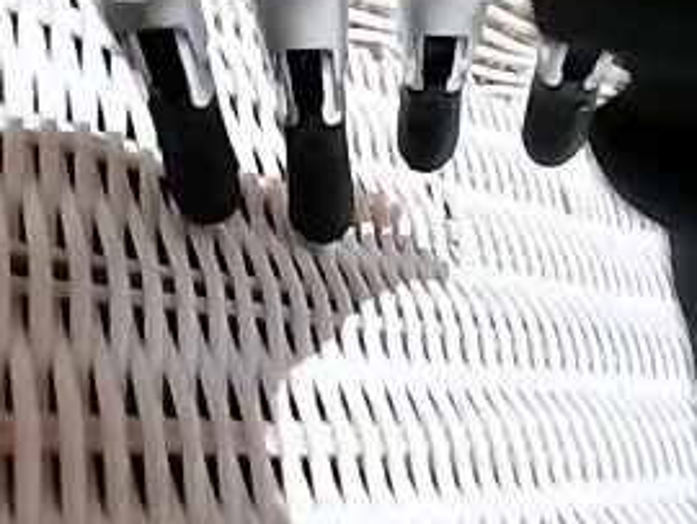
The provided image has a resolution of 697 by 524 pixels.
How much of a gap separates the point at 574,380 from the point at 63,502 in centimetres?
13.3

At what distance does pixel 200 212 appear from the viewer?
0.155 meters

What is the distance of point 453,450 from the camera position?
162 millimetres

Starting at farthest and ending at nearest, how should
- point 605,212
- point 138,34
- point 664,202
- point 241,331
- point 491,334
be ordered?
1. point 605,212
2. point 491,334
3. point 241,331
4. point 138,34
5. point 664,202

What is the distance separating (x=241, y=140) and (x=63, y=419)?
0.085 metres

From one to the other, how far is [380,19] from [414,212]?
6.9 centimetres

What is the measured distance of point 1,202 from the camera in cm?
13.3

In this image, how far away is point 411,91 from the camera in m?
0.155

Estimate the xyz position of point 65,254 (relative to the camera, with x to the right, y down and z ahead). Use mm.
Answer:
(-47, -1, 135)

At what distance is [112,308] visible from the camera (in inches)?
5.30

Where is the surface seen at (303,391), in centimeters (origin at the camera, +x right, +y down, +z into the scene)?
(-0.8, 2.4, 14.8)

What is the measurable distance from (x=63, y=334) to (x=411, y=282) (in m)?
0.085

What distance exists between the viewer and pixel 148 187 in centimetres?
15.7

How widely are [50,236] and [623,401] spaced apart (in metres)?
0.147

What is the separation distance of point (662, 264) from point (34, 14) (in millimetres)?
201

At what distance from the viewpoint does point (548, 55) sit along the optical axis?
15.2 centimetres

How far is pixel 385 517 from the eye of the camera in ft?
0.467

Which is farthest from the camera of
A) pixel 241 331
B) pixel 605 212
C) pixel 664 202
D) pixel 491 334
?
pixel 605 212

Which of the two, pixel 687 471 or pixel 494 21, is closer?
pixel 687 471

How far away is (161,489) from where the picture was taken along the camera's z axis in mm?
119

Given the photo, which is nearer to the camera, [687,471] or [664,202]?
[664,202]

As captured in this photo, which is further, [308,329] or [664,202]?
[308,329]

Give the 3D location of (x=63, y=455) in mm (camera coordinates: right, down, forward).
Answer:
(-42, 28, 114)
